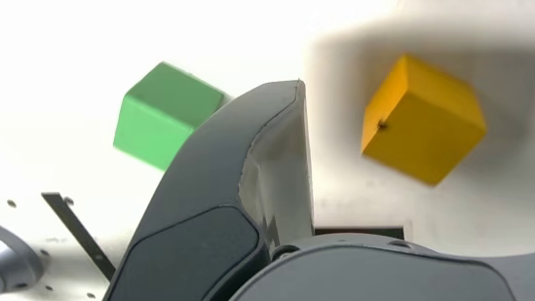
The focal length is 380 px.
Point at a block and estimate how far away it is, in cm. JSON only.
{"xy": [423, 118], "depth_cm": 16.2}
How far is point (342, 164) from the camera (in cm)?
23.7
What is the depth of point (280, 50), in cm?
20.2
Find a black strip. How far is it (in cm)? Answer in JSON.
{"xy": [55, 201], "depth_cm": 31.5}
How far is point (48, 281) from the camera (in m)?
0.399
